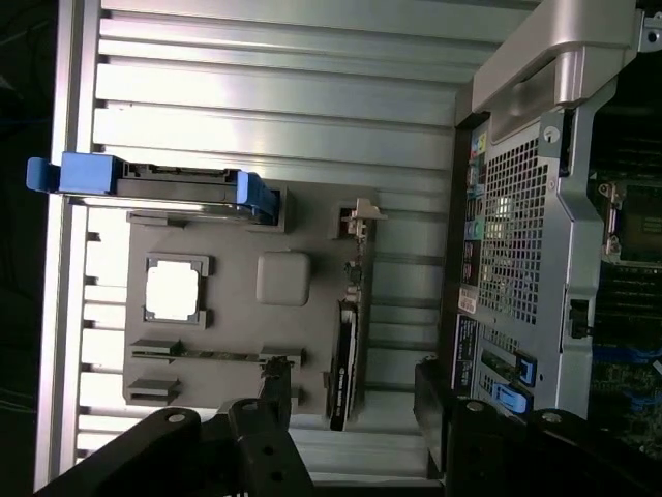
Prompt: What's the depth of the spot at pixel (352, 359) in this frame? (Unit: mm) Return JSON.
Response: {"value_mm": 292}

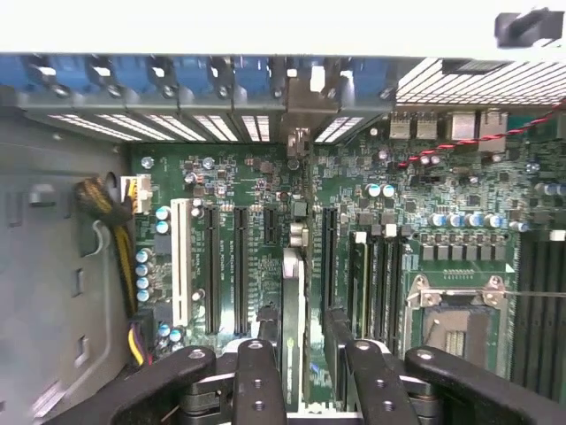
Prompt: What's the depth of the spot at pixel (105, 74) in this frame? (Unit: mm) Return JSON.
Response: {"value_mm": 124}

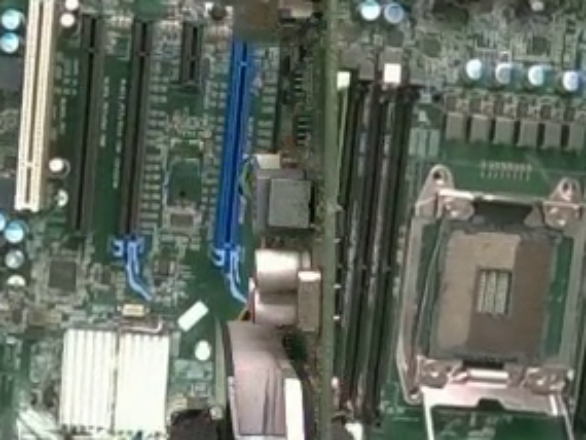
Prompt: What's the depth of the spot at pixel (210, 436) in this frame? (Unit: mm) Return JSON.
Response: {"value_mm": 138}

